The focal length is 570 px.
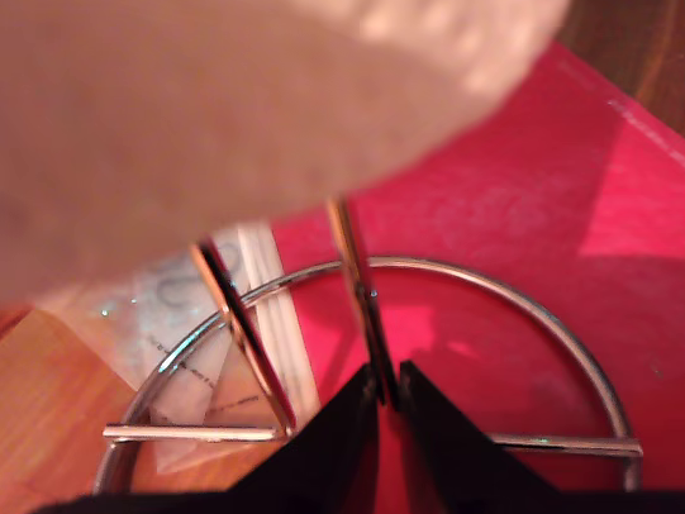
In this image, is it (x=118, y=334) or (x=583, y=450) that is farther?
(x=118, y=334)

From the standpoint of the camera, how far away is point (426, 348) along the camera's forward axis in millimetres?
167

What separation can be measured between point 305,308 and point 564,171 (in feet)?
0.36

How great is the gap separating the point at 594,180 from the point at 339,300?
0.336 feet

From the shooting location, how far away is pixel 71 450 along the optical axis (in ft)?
0.55

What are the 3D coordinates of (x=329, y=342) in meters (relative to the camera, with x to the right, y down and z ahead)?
(-0.004, 0.026, 0.176)

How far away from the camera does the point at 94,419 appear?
0.17 m

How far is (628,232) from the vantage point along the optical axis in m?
0.18

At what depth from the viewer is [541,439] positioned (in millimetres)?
144

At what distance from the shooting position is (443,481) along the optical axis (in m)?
0.08

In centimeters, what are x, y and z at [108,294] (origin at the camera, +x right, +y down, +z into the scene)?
(-8.3, 1.3, 20.9)

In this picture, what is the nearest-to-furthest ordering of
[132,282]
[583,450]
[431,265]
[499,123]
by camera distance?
1. [583,450]
2. [431,265]
3. [132,282]
4. [499,123]

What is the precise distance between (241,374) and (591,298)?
10.8 centimetres

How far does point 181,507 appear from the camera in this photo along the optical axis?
0.06 metres

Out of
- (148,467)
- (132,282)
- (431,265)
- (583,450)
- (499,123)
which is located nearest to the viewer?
(583,450)

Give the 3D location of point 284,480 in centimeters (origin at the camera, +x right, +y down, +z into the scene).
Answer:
(-0.8, 3.2, 8.3)

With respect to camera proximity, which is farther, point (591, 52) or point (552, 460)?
point (591, 52)

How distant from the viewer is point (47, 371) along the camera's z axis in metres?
0.19

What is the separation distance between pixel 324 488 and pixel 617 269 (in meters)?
0.13

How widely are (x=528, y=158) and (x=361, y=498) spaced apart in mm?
157

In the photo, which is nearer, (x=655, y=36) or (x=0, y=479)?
(x=0, y=479)

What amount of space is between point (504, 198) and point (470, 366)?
7.3 centimetres

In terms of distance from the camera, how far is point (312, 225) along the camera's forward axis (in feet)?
0.70
